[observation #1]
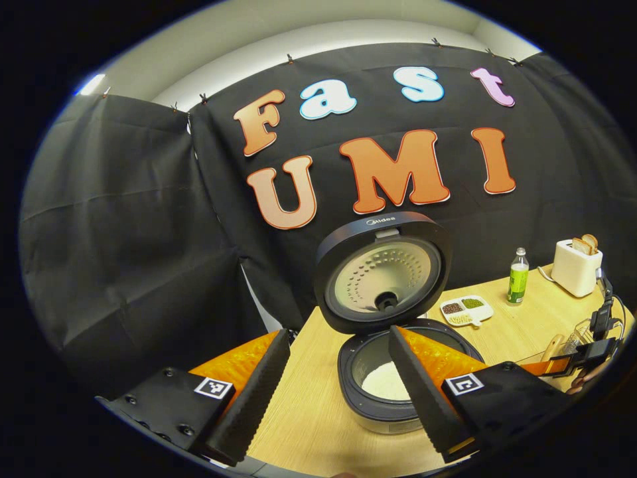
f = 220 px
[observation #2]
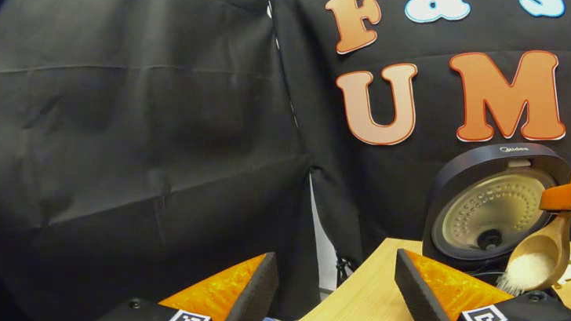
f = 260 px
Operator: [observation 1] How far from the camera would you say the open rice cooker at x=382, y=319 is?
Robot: It's roughly 377 millimeters from the lens.
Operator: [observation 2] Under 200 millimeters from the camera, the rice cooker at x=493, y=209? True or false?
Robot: false
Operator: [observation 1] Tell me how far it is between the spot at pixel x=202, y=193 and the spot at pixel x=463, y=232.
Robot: Roughly 1199 millimeters.
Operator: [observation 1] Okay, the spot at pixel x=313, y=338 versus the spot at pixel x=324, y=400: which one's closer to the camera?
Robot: The spot at pixel x=324, y=400 is closer to the camera.
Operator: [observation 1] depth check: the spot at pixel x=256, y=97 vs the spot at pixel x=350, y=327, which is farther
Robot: I'd go with the spot at pixel x=256, y=97.
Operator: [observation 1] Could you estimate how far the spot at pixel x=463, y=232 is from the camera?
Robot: That's 659 millimeters.
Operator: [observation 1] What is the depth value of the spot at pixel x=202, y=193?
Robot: Somewhere near 948 millimeters.
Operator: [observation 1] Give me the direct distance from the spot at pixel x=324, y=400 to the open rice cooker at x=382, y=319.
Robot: Somewhere around 288 millimeters.
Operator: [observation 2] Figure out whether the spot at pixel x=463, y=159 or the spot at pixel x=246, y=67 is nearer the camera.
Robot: the spot at pixel x=463, y=159
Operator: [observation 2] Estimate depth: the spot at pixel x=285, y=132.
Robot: Looks like 1088 millimeters.
